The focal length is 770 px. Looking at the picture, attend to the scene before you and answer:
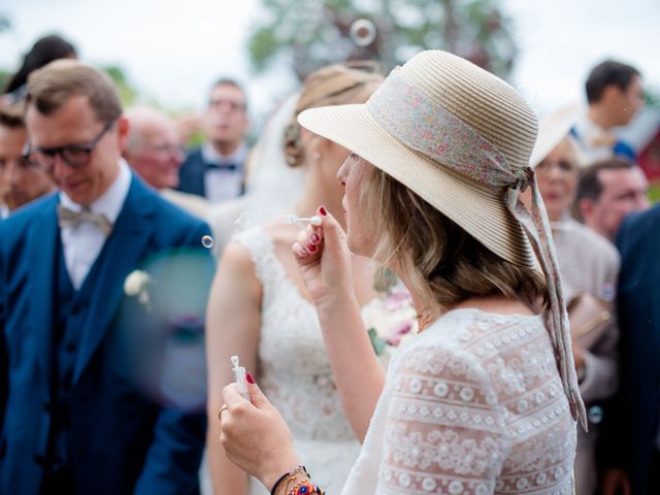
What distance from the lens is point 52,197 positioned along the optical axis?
3443 mm

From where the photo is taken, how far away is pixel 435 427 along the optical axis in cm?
152

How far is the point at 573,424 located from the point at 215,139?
6078 mm

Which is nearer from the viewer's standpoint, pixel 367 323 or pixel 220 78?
pixel 367 323

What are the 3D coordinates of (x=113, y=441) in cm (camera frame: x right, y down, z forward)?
(-87, 78, 311)

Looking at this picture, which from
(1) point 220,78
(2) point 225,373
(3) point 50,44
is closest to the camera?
(2) point 225,373

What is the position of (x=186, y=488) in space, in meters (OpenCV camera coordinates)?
(-0.58, 0.97, 3.12)

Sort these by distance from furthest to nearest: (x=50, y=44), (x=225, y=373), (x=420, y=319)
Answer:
(x=50, y=44) > (x=225, y=373) > (x=420, y=319)

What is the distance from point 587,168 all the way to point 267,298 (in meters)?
3.38

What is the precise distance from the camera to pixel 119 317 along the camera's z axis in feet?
10.2

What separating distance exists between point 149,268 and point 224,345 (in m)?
0.53

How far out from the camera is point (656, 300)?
414 cm

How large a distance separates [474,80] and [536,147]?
69.5 inches

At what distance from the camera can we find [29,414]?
3.09 metres

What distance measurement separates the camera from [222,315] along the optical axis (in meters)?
2.91

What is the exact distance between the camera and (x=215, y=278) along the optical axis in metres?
3.05

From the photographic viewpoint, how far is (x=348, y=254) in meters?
2.37

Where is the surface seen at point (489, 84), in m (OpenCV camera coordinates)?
(0.36, -0.37, 1.76)

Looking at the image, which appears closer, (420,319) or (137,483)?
(420,319)

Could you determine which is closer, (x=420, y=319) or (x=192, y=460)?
(x=420, y=319)

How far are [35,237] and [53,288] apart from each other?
0.88 ft

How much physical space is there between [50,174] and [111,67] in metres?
36.0

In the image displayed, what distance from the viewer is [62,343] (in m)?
3.12
